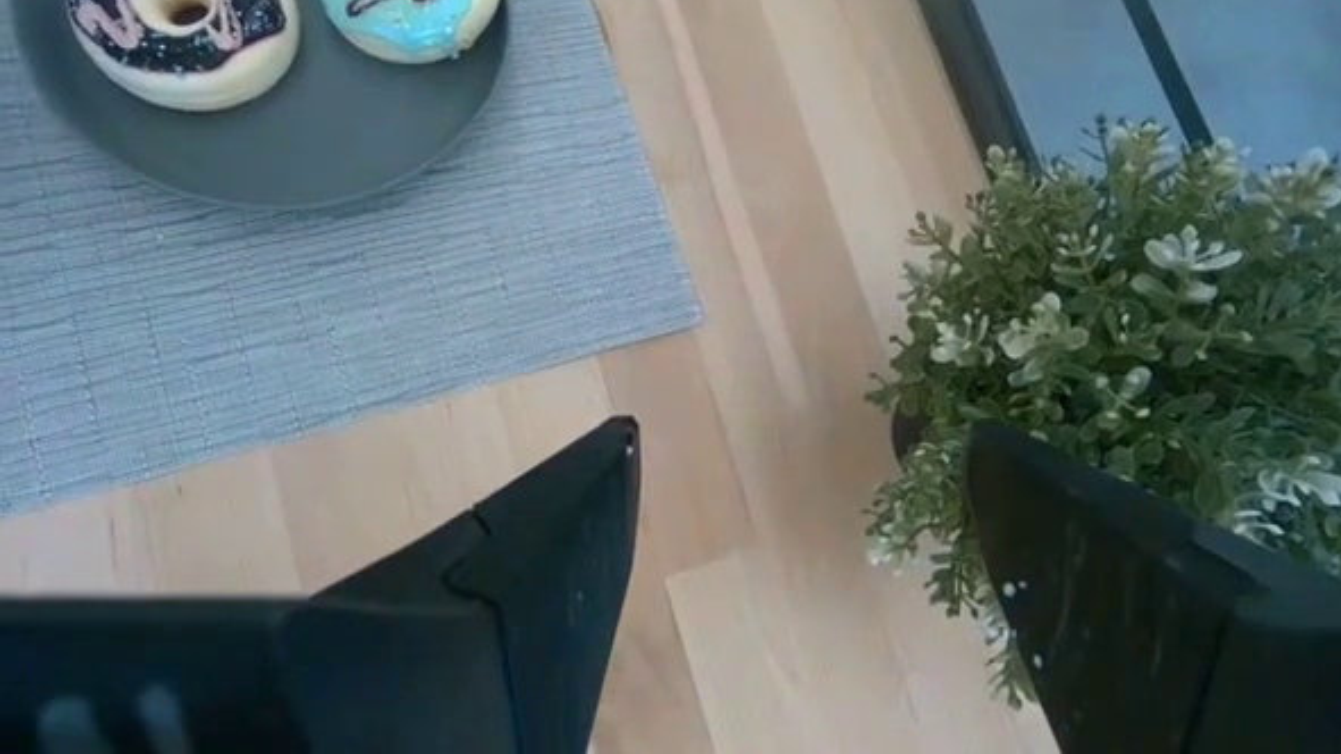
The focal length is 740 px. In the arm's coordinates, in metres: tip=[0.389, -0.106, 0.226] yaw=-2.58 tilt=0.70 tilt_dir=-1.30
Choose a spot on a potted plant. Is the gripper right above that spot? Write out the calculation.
Potted plant: pixel (1181, 369)
Where the gripper would land: (624, 533)
Gap right in the picture ≈ 0.128 m
Gap up in the picture ≈ 0.036 m
Picture right, in the arm's axes = (cos(yaw), sin(yaw)) = (cos(-2.58), sin(-2.58)) = (-0.846, -0.533)
Picture up, in the arm's axes = (-sin(yaw), cos(yaw)) = (0.533, -0.846)
Move = gap right · picture right + gap up · picture up = 0.128 · (-0.846, -0.533) + 0.036 · (0.533, -0.846) = (-0.089, -0.099) m
Target = tip + move = (0.389, -0.106) + (-0.089, -0.099) = (0.300, -0.205) m
Distance to move = √((-0.089)² + (-0.099)²) = 0.133 m
Lined up (within 0.02 m)? 0.133 ≥ 0.02, so no
